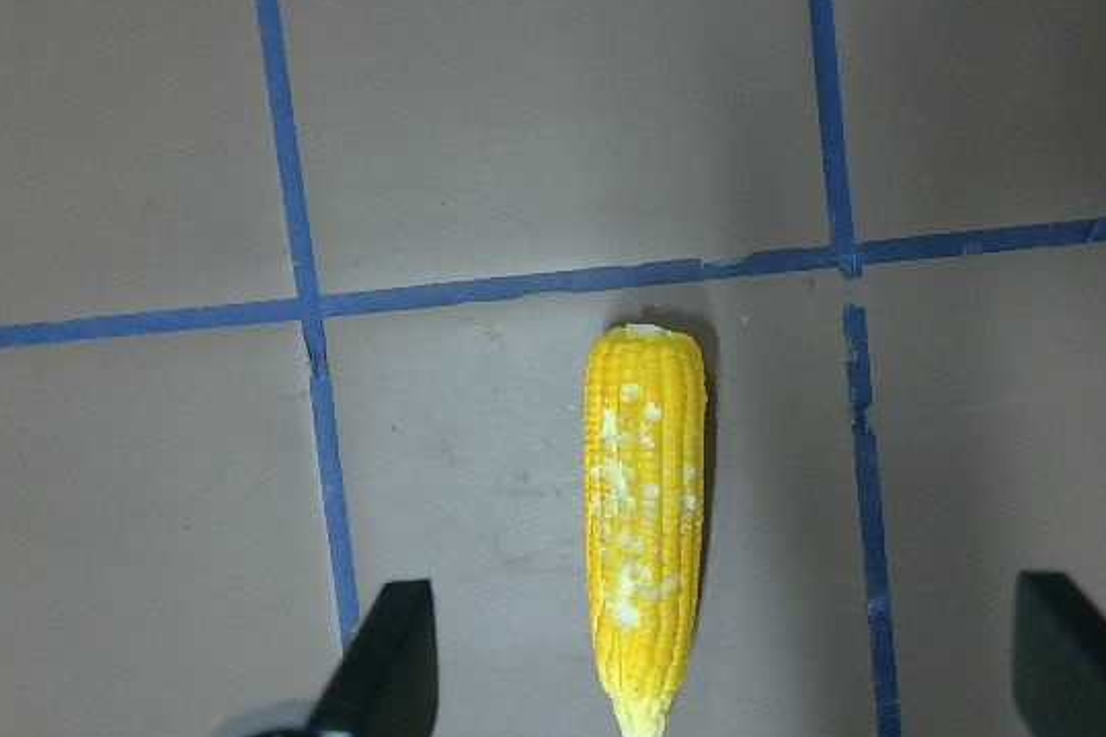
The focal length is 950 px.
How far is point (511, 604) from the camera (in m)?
0.43
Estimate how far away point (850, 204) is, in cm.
40.9
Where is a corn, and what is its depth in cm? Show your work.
Location: (645, 386)
Edges: (586, 534), (701, 536)
Span in the image = √((701 - 586)² + (536 - 534)²) = 115 px
Real span ≈ 4.7 cm
Depth = focal length × real span / span in the image = 950 × 4.7 / 115 = 38.8 cm
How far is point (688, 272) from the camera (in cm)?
41.6
